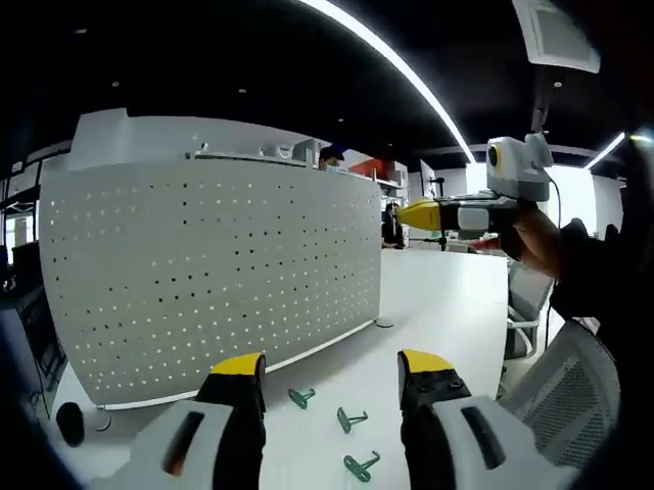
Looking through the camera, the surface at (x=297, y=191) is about 0.368 metres away.
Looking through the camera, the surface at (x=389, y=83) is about 2.178 metres away.
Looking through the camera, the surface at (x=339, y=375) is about 0.350 metres away.
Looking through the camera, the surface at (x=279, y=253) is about 0.355 metres away.
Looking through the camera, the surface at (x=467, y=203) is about 0.173 metres away.
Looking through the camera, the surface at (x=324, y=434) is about 0.214 metres away.
